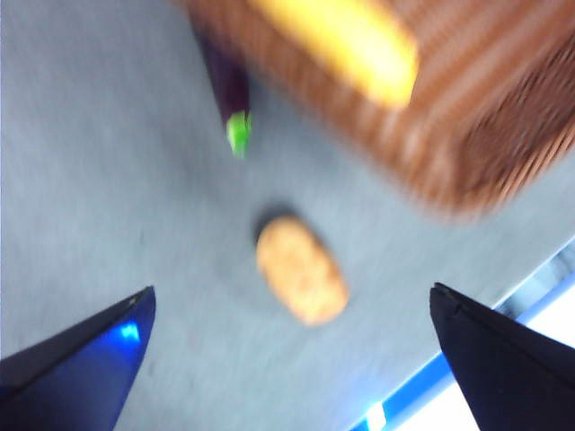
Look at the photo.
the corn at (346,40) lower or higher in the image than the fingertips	higher
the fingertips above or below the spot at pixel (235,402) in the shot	above
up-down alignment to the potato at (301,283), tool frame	down by 9.0 cm
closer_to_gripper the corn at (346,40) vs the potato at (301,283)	the corn
